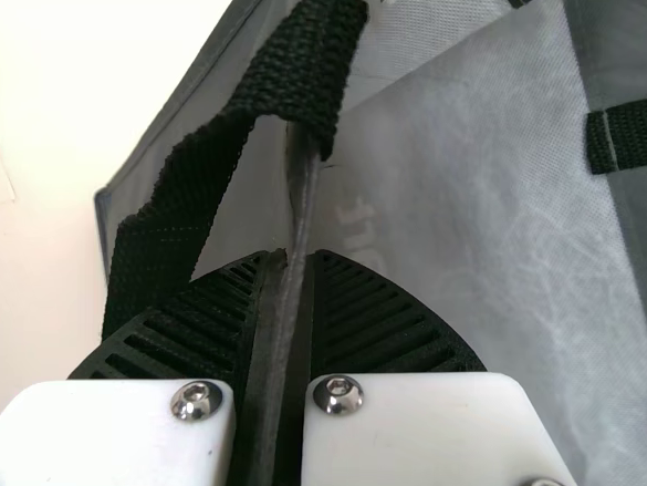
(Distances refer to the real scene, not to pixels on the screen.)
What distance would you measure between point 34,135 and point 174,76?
0.171 m

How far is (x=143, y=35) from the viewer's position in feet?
1.672

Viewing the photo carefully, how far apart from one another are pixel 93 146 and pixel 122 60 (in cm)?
11.7

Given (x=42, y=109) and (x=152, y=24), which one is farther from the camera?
(x=152, y=24)

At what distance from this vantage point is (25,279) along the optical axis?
0.385 metres

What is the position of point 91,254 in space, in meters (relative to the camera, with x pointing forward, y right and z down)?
(0.419, -0.225, 0.011)

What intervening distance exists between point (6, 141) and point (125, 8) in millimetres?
219

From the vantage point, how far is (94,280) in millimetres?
414

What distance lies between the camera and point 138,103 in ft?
1.592

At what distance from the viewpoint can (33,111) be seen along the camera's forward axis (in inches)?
16.72

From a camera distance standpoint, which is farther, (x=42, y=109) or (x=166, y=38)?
(x=166, y=38)

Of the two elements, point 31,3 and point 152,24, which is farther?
point 152,24

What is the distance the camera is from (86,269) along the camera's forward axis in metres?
0.413

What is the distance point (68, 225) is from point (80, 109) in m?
0.129

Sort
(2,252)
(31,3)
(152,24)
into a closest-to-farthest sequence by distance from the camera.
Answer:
(2,252)
(31,3)
(152,24)

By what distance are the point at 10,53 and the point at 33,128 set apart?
0.083 metres

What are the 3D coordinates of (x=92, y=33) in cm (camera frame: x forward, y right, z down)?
(47.8, -25.9, -23.4)

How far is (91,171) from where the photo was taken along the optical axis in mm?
439

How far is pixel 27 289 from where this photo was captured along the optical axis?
1.257 ft

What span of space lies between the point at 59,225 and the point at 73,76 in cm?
16.6

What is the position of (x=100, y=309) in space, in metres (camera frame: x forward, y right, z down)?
(0.411, -0.211, 0.063)

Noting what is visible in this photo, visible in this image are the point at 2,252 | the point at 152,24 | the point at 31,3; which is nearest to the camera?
the point at 2,252

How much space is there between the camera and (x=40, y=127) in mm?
424
